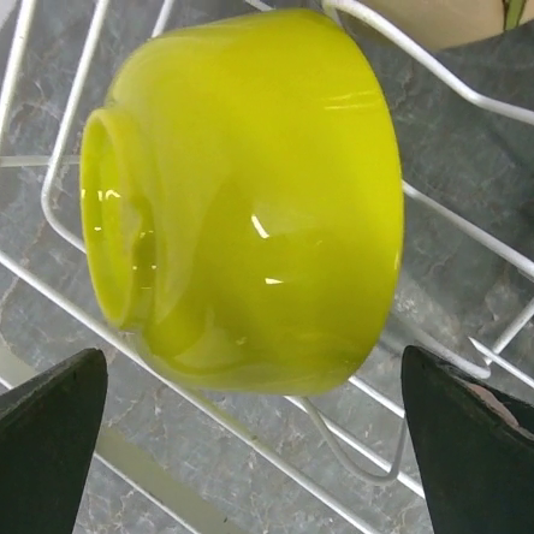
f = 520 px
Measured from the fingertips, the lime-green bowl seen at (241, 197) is 2.3 in away.
